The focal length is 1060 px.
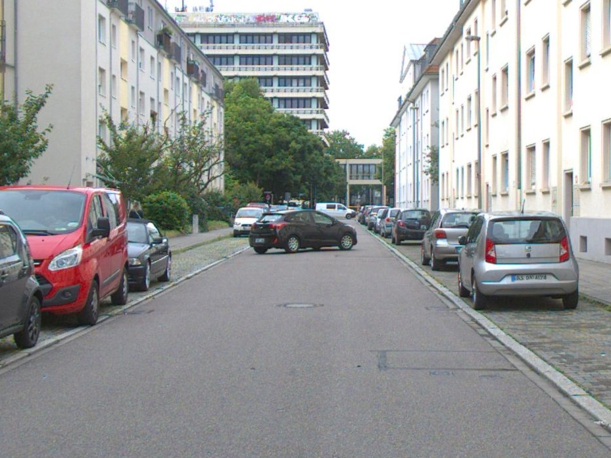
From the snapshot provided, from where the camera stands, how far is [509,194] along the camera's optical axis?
1512 inches

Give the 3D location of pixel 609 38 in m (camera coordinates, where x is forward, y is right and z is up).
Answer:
(25.34, 7.38, 4.41)

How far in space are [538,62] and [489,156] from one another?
996 centimetres

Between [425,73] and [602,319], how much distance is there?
6004 cm

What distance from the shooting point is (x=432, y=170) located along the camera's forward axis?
7157cm

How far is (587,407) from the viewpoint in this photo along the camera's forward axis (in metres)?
8.27

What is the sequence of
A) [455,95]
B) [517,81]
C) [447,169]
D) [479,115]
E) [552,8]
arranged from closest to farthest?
1. [552,8]
2. [517,81]
3. [479,115]
4. [455,95]
5. [447,169]

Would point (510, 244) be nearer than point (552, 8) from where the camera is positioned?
Yes

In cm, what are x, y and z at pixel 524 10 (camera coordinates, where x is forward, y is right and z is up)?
(3602, 753, 717)

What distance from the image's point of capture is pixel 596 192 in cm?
2616

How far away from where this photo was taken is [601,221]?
25.4 meters

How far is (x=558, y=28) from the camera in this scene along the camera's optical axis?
30.8 meters

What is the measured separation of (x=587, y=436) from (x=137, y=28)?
6302 cm

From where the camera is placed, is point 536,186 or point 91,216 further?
point 536,186

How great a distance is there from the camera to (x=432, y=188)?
74.2m

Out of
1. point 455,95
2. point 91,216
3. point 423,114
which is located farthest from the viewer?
point 423,114

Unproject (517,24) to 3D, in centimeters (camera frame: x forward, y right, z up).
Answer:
(3699, 750, 688)

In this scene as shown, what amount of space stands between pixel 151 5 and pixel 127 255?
5865 cm

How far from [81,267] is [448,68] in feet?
158

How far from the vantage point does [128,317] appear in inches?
639

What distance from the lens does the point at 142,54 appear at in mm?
71353

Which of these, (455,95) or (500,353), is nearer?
(500,353)

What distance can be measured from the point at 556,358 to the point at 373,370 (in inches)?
79.9
